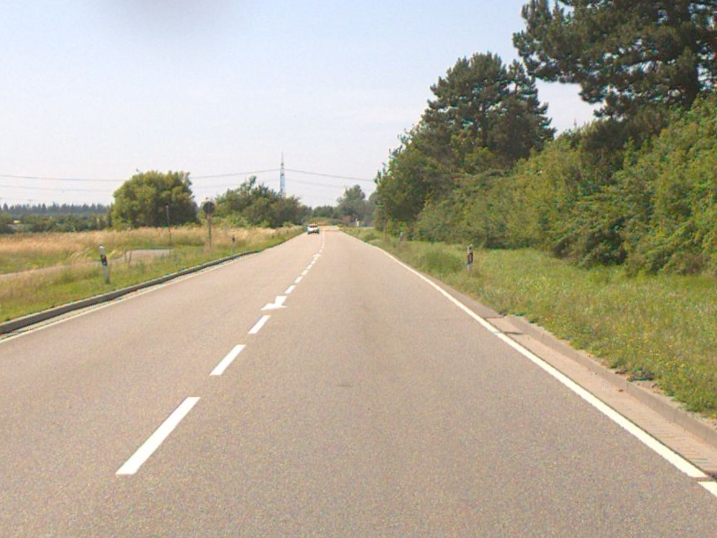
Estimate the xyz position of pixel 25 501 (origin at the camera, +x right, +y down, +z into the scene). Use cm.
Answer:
(-191, 127, 832)

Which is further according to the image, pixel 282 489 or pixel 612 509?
pixel 282 489

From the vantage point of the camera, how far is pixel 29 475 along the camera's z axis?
30.1ft

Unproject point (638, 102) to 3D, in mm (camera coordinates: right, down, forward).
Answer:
(8198, -4644, 41254)

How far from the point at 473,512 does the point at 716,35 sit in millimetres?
40424

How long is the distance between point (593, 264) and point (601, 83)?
680 centimetres

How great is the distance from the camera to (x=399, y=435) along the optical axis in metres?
10.6

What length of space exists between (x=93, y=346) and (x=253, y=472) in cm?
1119

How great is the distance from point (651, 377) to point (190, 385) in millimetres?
4478

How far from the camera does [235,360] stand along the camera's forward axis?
1675cm

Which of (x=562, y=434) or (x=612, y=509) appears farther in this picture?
(x=562, y=434)

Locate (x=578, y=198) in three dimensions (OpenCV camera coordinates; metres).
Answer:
(6.80, -2.06, 43.55)

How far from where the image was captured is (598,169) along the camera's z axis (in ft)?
140

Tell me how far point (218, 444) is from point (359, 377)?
4.53m

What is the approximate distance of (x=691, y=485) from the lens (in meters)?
8.49

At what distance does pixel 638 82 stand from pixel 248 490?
33921 millimetres

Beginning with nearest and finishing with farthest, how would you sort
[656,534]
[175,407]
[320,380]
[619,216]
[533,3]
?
1. [656,534]
2. [175,407]
3. [320,380]
4. [619,216]
5. [533,3]

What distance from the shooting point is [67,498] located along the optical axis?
332 inches

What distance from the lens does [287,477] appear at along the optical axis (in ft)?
29.2

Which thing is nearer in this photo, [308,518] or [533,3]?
[308,518]

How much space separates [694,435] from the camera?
10.6 meters

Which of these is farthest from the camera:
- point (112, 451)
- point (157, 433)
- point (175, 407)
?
point (175, 407)

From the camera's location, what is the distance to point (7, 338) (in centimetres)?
2284
